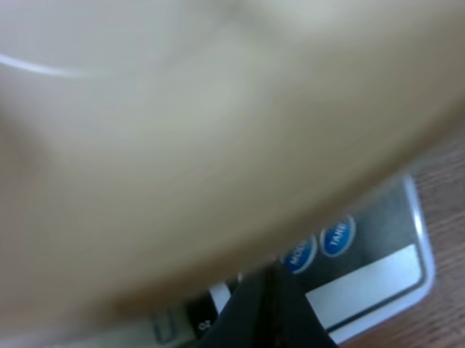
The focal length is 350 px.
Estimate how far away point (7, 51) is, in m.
0.083
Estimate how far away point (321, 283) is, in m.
0.115
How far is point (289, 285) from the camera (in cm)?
7.7
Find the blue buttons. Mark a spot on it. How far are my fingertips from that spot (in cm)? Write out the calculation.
Where the fingertips would meet: at (270, 279), depth ≈ 9.5 cm
Blue buttons: at (337, 235), depth ≈ 11.5 cm
Ahead = object depth - fingertip depth = 11.5 - 9.5 = 2.0 cm
Right of the fingertips ≈ 2.2 cm
Down from the fingertips ≈ -0.8 cm
Total distance = √(ahead² + right² + down²) = √(2.0² + 2.2² + (-0.8)²) = 3.1 cm
